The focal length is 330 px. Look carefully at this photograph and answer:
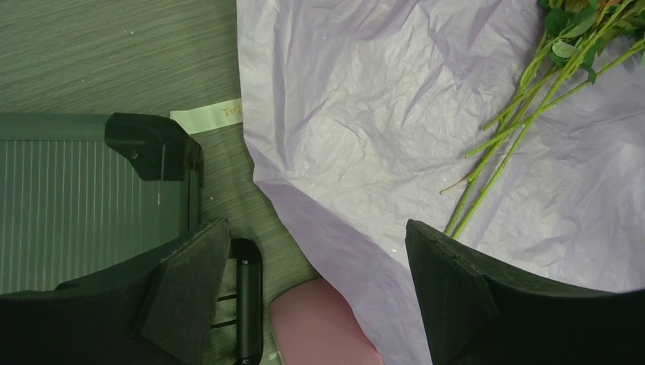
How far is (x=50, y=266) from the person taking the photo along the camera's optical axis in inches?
8.51

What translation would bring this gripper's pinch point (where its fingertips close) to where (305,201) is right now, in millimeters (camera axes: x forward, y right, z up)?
(186, -14, 0)

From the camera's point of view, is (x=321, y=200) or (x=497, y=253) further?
(x=497, y=253)

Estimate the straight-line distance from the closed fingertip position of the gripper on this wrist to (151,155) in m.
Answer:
0.147

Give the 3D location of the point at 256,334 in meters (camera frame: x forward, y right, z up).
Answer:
(0.320, -0.064, -0.149)

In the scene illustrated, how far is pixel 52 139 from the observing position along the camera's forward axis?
221 mm

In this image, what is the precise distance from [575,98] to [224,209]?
45.9 cm

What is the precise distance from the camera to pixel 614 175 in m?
0.421

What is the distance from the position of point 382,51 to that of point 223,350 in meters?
0.343

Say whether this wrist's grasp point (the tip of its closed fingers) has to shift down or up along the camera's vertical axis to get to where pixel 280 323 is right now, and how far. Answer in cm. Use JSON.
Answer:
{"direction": "down", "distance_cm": 10.2}

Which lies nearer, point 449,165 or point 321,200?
point 321,200

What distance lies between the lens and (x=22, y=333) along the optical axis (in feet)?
0.164

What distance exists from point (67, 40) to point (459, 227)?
0.455 metres

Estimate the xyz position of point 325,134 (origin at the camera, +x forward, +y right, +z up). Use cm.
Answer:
(34.1, 0.4, 5.0)

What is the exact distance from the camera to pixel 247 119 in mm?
298

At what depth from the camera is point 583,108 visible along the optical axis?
422 millimetres

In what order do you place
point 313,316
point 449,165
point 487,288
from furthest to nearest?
point 449,165, point 313,316, point 487,288

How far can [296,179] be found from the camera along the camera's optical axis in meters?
0.337

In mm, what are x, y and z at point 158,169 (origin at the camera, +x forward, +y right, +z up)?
(231, -116, 9)

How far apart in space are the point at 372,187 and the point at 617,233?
0.338 m

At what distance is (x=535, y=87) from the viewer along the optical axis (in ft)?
1.293

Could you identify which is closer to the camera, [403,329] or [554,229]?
[403,329]

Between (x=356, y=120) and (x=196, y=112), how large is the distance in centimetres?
16.6

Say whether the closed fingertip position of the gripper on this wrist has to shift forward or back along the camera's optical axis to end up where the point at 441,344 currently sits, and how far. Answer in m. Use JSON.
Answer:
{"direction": "back", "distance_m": 0.045}

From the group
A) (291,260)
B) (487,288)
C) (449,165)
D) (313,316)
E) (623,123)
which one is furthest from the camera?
(623,123)

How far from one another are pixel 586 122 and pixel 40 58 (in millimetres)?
623

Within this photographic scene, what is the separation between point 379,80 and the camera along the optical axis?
1.146 ft
